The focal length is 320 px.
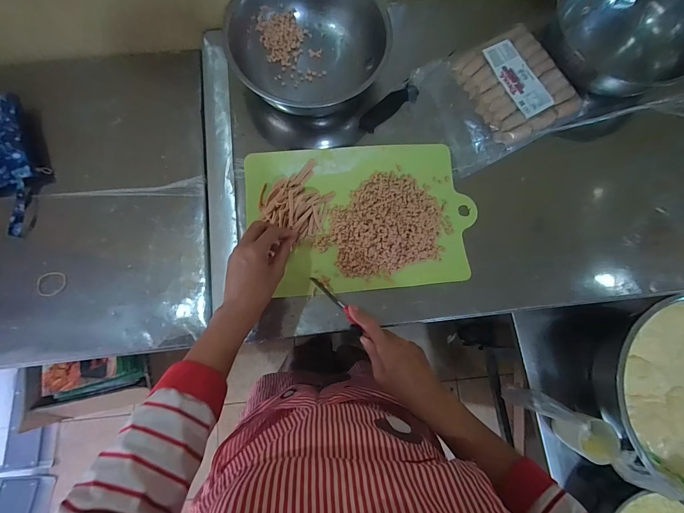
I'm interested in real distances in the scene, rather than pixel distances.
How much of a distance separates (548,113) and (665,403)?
0.648 metres

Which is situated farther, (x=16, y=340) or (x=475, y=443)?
(x=16, y=340)

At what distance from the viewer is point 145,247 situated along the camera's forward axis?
1.983ft

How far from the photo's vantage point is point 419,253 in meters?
0.512

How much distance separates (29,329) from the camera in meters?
0.577

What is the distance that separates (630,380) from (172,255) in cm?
94.8

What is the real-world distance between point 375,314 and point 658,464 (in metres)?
0.641

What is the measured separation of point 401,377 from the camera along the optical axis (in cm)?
40.9

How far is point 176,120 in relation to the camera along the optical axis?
2.135 feet

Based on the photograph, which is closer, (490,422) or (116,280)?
(116,280)

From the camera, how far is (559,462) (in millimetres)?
684

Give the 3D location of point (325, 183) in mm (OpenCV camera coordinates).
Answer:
(-28, -122, 538)

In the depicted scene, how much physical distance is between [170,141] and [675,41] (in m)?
0.961

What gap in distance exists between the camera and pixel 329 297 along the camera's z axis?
0.499m

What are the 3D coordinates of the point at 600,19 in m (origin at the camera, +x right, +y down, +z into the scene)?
(0.506, -0.464, 0.629)

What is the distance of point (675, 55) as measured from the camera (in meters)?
0.574

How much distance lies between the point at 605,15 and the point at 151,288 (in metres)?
1.007

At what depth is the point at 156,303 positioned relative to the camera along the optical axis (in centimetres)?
57.9

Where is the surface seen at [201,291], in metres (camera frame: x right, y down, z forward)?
(-0.259, 0.063, 0.590)

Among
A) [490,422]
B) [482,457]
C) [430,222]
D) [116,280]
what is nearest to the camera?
[482,457]

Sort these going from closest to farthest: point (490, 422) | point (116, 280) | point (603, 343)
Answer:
point (116, 280)
point (603, 343)
point (490, 422)

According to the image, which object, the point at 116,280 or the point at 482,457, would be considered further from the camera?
the point at 116,280

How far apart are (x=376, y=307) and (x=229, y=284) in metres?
0.228
